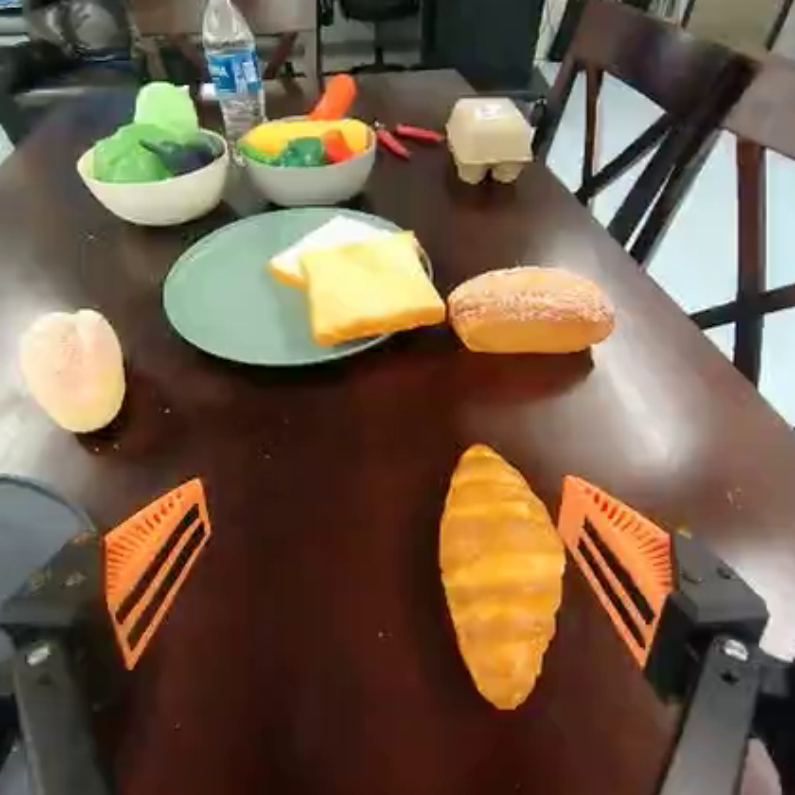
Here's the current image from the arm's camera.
Is the croissant @ (504, 570) farther from the camera than the pale bun @ (70, 370), or is it the other way around? -> pale bun
Sanity check: how long is the pale bun @ (70, 370) really (millimeters)? A rough figure will do. Leave out the unit. -> 92
